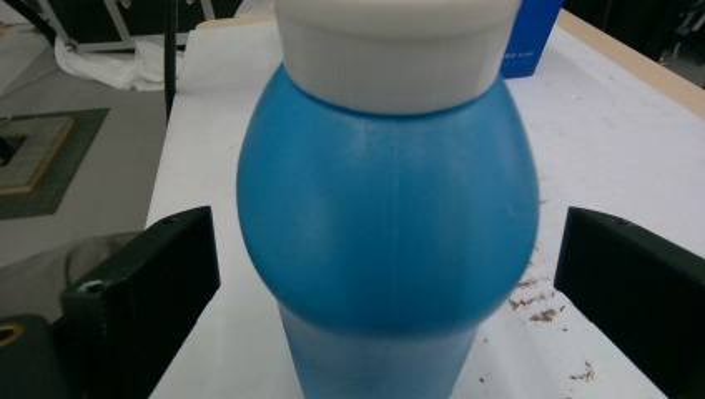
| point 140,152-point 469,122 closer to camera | point 469,122 |
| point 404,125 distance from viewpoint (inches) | 1.8 |
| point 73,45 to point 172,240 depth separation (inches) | 62.2 |
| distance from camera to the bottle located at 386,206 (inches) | 1.8 |
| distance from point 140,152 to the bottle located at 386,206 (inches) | 59.9 |
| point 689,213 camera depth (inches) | 10.4 |
